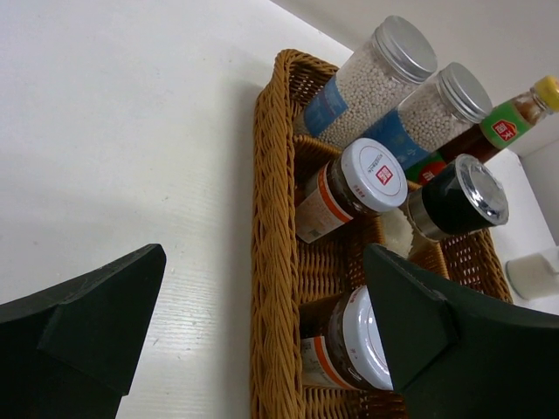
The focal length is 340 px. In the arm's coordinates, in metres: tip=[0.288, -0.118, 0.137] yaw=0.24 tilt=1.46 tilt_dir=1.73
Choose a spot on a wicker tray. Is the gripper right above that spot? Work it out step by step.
Wicker tray: pixel (295, 272)
Going straight down, the gripper lands at: (174, 316)
Offset right in the image ≈ 0.062 m
Offset up in the image ≈ 0.025 m
Image right, in the arm's axes = (cos(yaw), sin(yaw)) = (cos(0.24), sin(0.24)) = (0.971, 0.238)
Image up, in the arm's axes = (-sin(yaw), cos(yaw)) = (-0.238, 0.971)
Move = offset right × image right + offset up × image up = 0.062 × (0.971, 0.238) + 0.025 × (-0.238, 0.971) = (0.054, 0.039) m
Goal = tip + move = (0.288, -0.118) + (0.054, 0.039) = (0.342, -0.079) m
Length of the move = √(0.054² + 0.039²) = 0.067 m
Lined up (within 0.02 m)? 0.067 ≥ 0.02, so no
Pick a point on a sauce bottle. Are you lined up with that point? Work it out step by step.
Sauce bottle: pixel (511, 120)
Going straight down, the gripper lands at: (174, 316)
Offset right in the image ≈ 0.237 m
Offset up in the image ≈ 0.174 m
Image right, in the arm's axes = (cos(yaw), sin(yaw)) = (cos(0.24), sin(0.24)) = (0.971, 0.238)
Image up, in the arm's axes = (-sin(yaw), cos(yaw)) = (-0.238, 0.971)
Move = offset right × image right + offset up × image up = 0.237 × (0.971, 0.238) + 0.174 × (-0.238, 0.971) = (0.189, 0.225) m
Goal = tip + move = (0.288, -0.118) + (0.189, 0.225) = (0.477, 0.107) m
Length of the move = √(0.189² + 0.225²) = 0.294 m
Lined up (within 0.02 m)? 0.294 ≥ 0.02, so no
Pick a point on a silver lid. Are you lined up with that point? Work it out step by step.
Silver lid: pixel (408, 51)
Going straight down, the gripper lands at: (174, 316)
Offset right in the image ≈ 0.100 m
Offset up in the image ≈ 0.174 m
Image right, in the arm's axes = (cos(yaw), sin(yaw)) = (cos(0.24), sin(0.24)) = (0.971, 0.238)
Image up, in the arm's axes = (-sin(yaw), cos(yaw)) = (-0.238, 0.971)
Move = offset right × image right + offset up × image up = 0.100 × (0.971, 0.238) + 0.174 × (-0.238, 0.971) = (0.056, 0.193) m
Goal = tip + move = (0.288, -0.118) + (0.056, 0.193) = (0.344, 0.075) m
Length of the move = √(0.056² + 0.193²) = 0.201 m
Lined up (within 0.02 m)? 0.201 ≥ 0.02, so no
